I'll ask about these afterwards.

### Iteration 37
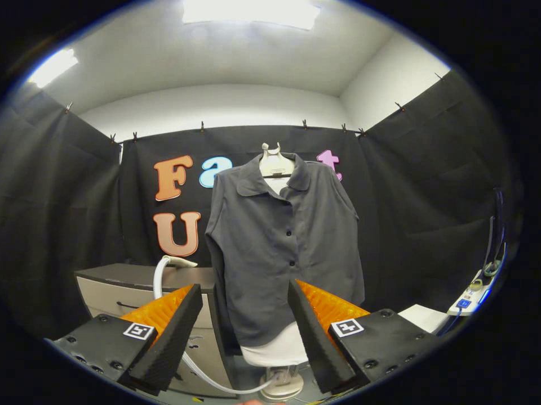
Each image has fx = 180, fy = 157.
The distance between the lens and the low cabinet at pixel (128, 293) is 38.4 cm.
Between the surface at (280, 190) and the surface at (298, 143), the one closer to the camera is the surface at (280, 190).
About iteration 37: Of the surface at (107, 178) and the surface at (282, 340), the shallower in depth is the surface at (282, 340).
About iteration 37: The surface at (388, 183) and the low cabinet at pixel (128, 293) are 171.1 cm apart.

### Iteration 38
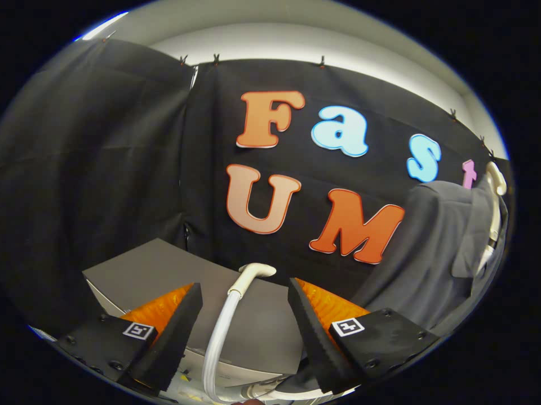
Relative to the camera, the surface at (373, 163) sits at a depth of 69.8 cm.

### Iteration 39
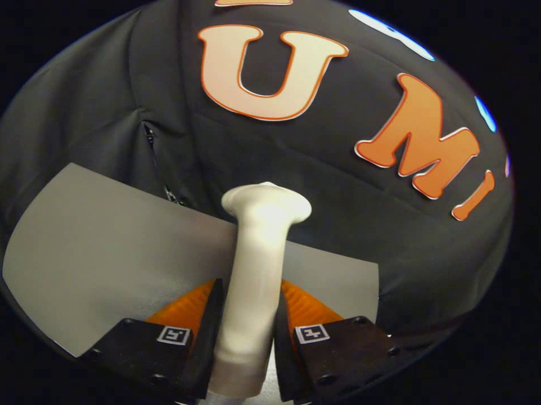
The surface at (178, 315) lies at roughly 7.4 cm from the camera.
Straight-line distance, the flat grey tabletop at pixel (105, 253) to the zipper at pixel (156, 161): 64.4 cm.
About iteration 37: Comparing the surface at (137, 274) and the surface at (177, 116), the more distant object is the surface at (177, 116).

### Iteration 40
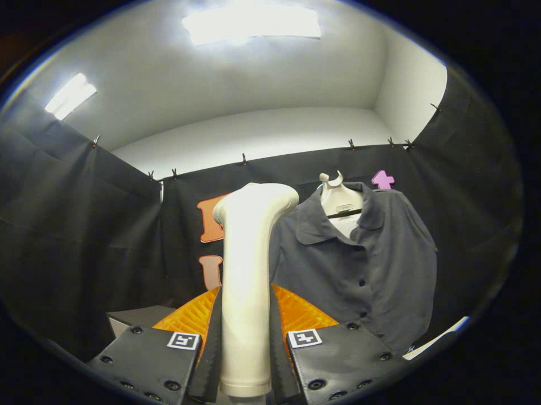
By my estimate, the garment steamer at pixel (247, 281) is 10.5 cm from the camera.
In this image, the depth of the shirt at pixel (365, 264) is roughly 36.7 cm.
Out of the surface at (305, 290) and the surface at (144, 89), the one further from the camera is the surface at (144, 89).
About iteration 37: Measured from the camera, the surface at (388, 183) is 125.4 cm away.
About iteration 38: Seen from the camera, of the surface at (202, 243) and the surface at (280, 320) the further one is the surface at (202, 243).
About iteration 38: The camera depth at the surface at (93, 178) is 42.7 cm.
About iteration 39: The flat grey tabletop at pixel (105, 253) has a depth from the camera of 11.3 cm.
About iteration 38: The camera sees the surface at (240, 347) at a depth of 24.0 cm.
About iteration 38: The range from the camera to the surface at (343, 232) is 76.4 cm.
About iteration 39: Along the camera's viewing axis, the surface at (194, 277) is 13.2 cm out.
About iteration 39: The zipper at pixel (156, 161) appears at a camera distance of 62.4 cm.
